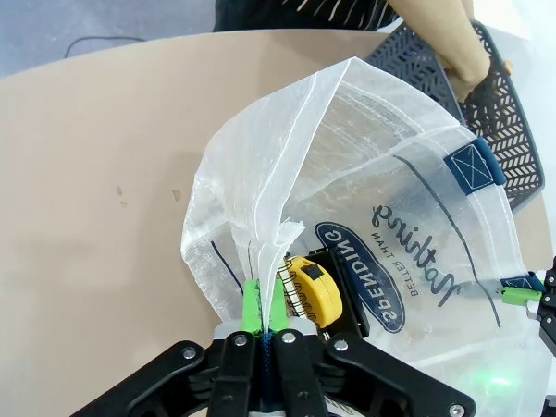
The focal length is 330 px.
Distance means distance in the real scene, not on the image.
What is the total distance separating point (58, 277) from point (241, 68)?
31.9cm

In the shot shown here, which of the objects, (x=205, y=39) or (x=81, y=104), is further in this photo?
(x=205, y=39)

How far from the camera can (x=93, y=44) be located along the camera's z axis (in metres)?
1.196

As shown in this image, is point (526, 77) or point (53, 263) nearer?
point (53, 263)

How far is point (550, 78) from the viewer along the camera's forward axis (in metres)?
0.947

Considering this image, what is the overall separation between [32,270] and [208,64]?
30.6 centimetres

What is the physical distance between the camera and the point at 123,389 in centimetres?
8.1

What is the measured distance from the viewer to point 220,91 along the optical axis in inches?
14.93

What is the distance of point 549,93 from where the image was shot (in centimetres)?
97.8

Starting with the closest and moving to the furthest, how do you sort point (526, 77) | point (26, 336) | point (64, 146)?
point (26, 336) < point (64, 146) < point (526, 77)

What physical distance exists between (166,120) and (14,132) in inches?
6.98

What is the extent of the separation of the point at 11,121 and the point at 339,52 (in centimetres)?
44.8

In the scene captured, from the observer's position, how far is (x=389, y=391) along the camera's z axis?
3.29 inches

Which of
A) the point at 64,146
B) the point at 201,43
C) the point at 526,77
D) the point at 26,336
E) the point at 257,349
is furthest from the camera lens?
the point at 526,77

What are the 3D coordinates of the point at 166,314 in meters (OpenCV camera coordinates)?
(-0.113, 0.106, 0.313)

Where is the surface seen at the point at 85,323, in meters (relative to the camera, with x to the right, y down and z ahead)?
(-0.192, 0.111, 0.280)

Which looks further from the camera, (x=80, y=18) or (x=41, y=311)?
(x=80, y=18)

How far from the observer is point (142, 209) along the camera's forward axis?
1.061ft

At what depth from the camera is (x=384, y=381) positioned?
8.5cm

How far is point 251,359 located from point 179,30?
5.233 ft

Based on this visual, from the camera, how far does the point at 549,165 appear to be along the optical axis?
105.8 centimetres

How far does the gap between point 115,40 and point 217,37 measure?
1.187 m

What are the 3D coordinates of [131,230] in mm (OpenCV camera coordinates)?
(-148, 21, 316)
